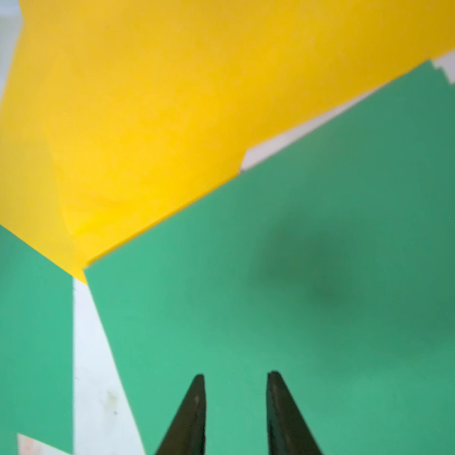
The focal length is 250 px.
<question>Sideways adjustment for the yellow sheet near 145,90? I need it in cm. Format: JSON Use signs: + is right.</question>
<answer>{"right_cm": -5.7}</answer>
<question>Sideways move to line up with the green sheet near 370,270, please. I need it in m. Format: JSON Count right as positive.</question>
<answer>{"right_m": 0.060}</answer>
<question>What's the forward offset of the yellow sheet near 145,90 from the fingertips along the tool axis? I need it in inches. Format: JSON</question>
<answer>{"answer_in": 4.5}</answer>
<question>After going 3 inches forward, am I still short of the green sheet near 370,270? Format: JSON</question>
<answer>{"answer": false}</answer>
